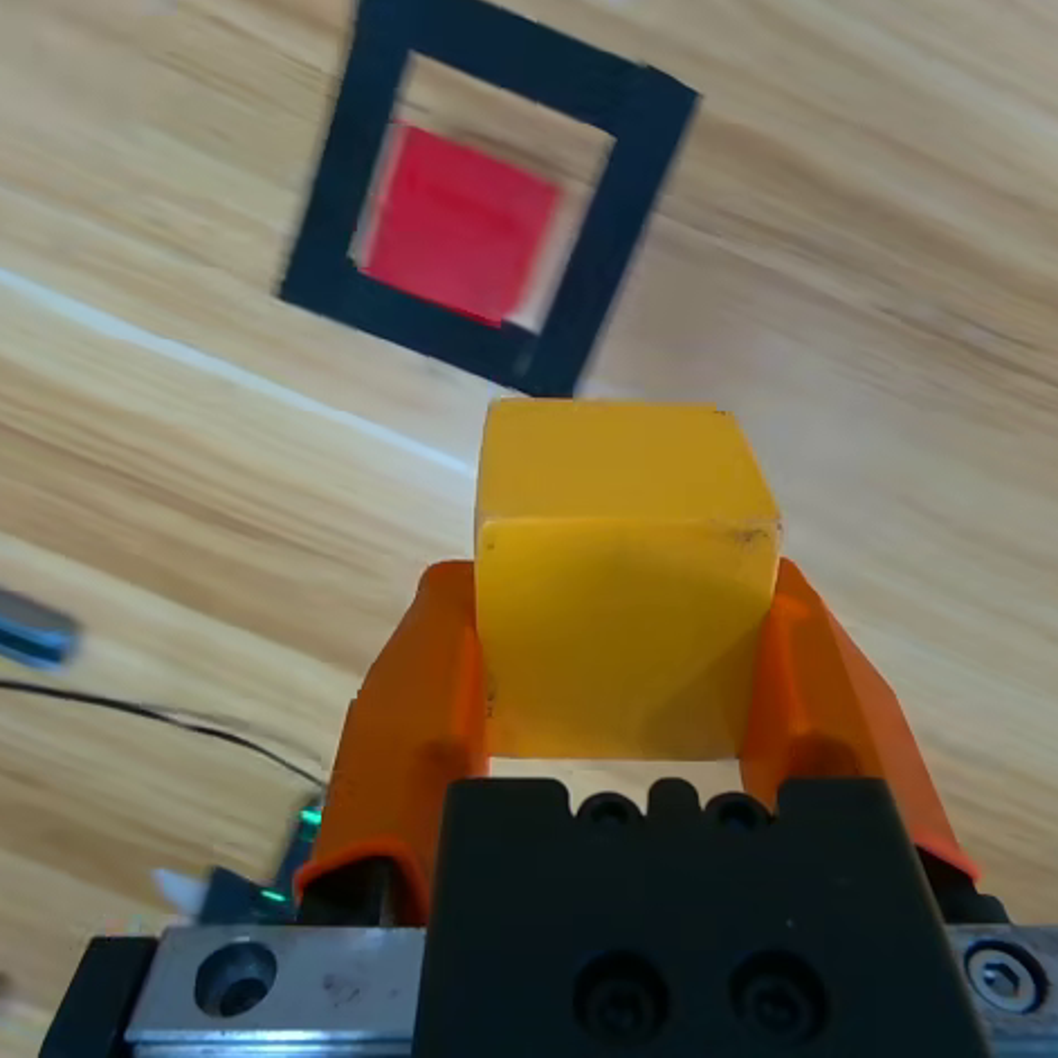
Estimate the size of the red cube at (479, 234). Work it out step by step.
Physical span ≈ 5.0 cm
Edge pixels: (380, 198), (536, 256)
Apparent span = √((536 − 380)² + (256 − 198)²) = 166 px
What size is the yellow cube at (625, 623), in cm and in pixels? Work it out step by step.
Physical span ≈ 5.5 cm
Edge pixels: (622, 758), (630, 403)
Apparent span = √((630 − 622)² + (758 − 403)²) = 355 px
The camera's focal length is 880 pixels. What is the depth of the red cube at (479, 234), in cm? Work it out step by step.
Distance from the camera = focal length × physical span ÷ apparent span = 880 × 5.0 ÷ 166 = 26.5 cm
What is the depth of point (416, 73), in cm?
25.2
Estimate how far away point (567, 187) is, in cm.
25.9
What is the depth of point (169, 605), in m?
0.315
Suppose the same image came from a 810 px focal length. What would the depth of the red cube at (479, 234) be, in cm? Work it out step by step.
Distance from the camera = focal length × physical span ÷ apparent span = 810 × 5.0 ÷ 166 = 24.4 cm
